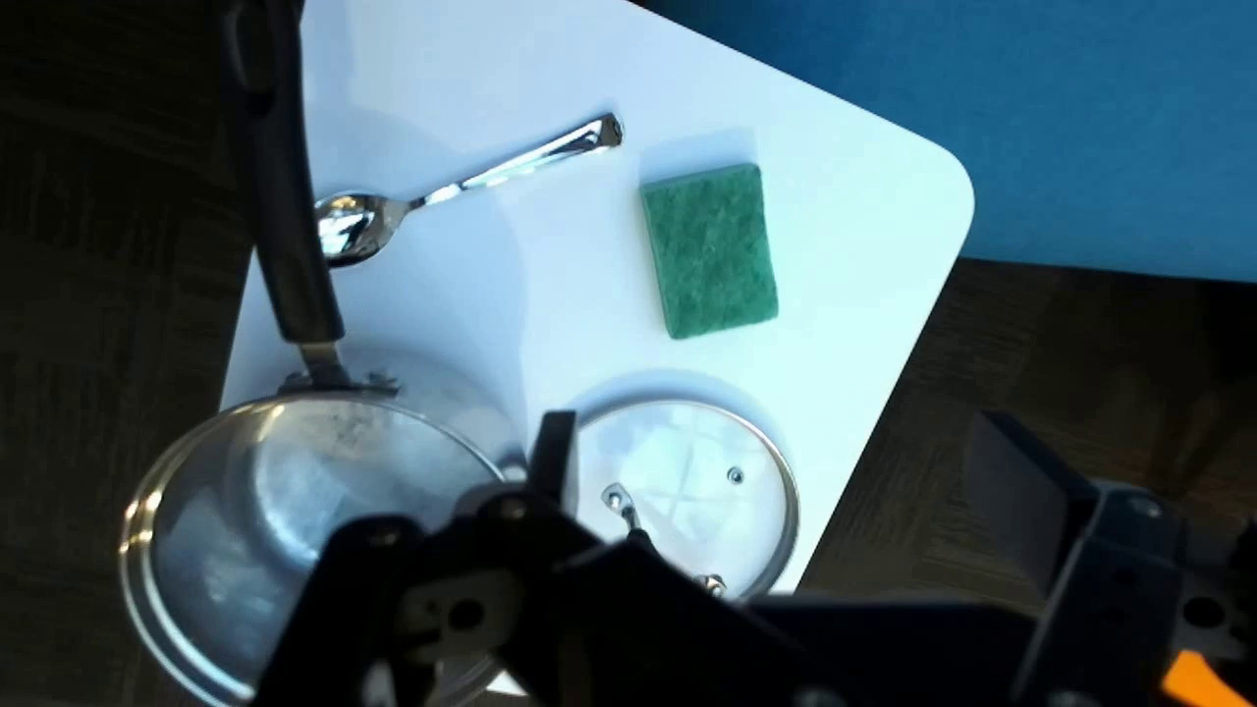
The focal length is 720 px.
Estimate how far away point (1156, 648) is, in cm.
7.8
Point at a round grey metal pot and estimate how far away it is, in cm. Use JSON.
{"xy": [286, 510], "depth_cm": 37.5}
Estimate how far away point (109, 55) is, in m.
0.842
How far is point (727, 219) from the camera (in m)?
0.380
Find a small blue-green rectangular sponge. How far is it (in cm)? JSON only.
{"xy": [713, 250], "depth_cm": 38.4}
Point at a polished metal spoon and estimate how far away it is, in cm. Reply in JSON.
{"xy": [491, 174], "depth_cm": 35.8}
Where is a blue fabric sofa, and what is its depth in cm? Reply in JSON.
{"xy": [1109, 129], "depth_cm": 56.3}
